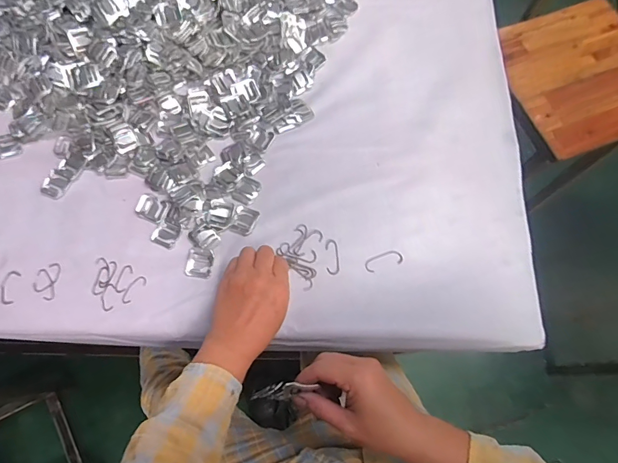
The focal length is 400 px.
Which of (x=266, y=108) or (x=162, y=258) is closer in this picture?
(x=162, y=258)

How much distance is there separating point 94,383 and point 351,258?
3.193 ft

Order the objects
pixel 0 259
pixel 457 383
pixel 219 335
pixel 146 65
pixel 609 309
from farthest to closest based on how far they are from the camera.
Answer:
pixel 609 309, pixel 457 383, pixel 146 65, pixel 0 259, pixel 219 335

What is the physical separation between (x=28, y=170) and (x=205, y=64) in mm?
269

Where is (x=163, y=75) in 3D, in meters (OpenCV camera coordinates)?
(-0.196, -0.204, 0.536)

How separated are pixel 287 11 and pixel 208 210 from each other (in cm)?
31.2

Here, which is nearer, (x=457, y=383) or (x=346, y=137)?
(x=346, y=137)

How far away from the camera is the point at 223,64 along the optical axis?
0.559 metres

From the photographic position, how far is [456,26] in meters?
0.634

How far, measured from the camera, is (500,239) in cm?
52.3

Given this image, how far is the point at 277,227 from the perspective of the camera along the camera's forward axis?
19.68 inches

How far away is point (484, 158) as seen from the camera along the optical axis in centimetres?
55.8

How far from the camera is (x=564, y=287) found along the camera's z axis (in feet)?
4.665

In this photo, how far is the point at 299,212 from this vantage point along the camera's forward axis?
0.510m

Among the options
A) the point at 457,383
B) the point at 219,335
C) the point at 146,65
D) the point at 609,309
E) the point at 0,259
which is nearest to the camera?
the point at 219,335

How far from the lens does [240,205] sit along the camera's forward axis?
50.1cm

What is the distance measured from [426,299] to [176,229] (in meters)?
0.313

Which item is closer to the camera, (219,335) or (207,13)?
(219,335)

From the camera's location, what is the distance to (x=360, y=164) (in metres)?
0.545

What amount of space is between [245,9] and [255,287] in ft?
1.339

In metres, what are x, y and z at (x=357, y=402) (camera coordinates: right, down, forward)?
(0.040, 0.148, 0.341)

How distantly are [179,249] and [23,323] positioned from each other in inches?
7.66

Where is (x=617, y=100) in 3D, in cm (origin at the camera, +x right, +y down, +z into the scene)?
(55.8, -23.5, 84.0)
